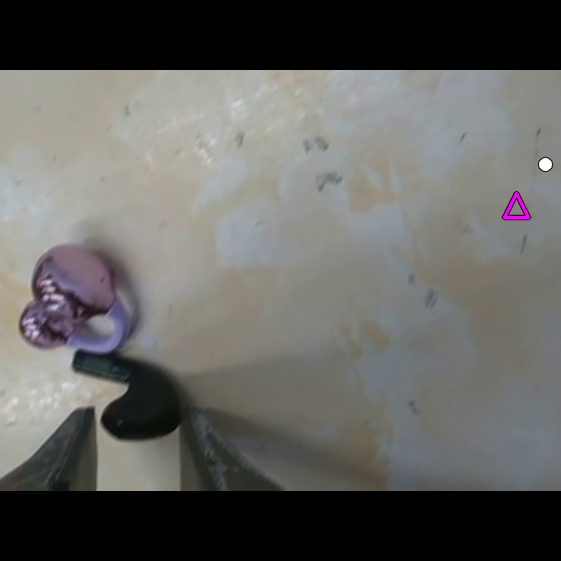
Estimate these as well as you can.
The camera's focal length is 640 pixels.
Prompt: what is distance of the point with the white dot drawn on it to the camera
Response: approx. 11.1 cm

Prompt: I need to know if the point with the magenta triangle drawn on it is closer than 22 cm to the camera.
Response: yes

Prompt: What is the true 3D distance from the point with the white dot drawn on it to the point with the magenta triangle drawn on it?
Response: approx. 0.7 cm

